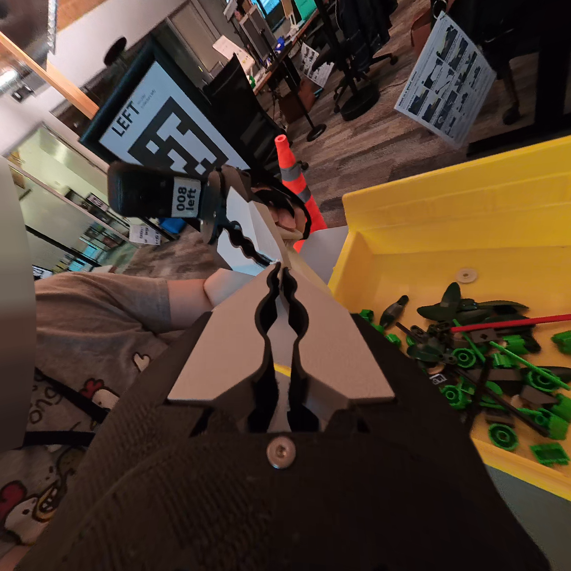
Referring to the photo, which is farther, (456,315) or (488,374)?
(456,315)

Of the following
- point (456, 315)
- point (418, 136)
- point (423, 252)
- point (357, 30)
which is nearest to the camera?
point (456, 315)

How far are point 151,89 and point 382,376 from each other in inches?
24.29

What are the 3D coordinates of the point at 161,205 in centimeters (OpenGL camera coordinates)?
(-11.9, 7.6, -23.0)

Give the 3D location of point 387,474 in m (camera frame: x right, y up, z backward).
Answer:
(0.020, -0.037, -0.047)

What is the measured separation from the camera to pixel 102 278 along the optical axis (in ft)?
1.340

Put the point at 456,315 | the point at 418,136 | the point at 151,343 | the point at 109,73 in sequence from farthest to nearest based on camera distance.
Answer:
the point at 109,73 → the point at 418,136 → the point at 151,343 → the point at 456,315

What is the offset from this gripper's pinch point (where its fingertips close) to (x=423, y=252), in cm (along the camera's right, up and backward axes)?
(17.0, 2.7, -14.1)

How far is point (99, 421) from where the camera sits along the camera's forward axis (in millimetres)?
315

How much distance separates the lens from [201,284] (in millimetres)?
484

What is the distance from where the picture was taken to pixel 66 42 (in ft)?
13.780

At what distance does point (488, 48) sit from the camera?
3.679 ft

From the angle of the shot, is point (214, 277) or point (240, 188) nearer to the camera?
point (240, 188)

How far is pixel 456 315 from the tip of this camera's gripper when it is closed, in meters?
0.185

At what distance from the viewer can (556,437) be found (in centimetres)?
15.4

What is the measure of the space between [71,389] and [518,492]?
456 mm

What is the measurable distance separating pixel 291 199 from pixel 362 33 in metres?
2.757

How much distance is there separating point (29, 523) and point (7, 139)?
239.56 inches

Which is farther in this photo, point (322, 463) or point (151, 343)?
point (151, 343)

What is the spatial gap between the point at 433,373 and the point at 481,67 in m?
1.366

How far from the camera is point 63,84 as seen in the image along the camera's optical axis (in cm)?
335.9

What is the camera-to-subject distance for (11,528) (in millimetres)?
234

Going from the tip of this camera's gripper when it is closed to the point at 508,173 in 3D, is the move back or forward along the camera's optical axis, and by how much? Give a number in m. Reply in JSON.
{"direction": "forward", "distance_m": 0.039}

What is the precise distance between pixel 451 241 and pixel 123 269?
5.851 meters

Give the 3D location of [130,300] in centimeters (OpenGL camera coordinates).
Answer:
(-27.1, -2.6, -41.9)

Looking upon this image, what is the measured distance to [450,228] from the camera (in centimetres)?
25.3

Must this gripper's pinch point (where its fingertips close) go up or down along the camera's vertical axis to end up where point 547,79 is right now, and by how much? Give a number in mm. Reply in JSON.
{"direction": "up", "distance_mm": 763}
